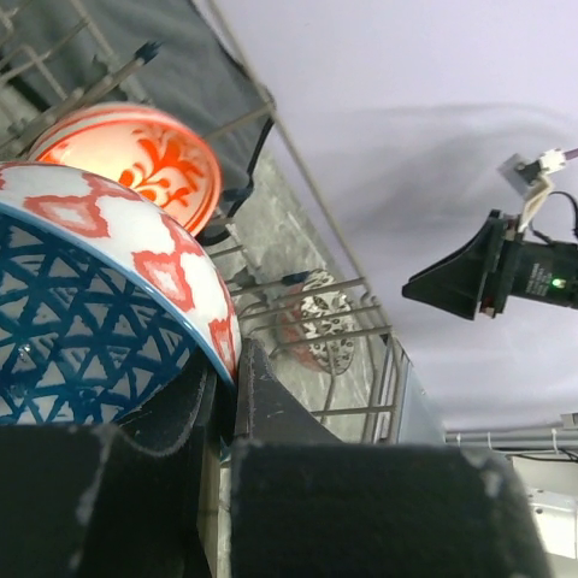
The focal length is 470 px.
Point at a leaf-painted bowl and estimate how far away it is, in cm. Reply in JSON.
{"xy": [135, 145], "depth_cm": 29.0}
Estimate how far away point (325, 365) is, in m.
0.513
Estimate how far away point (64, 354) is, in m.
0.177
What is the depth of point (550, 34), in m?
0.466
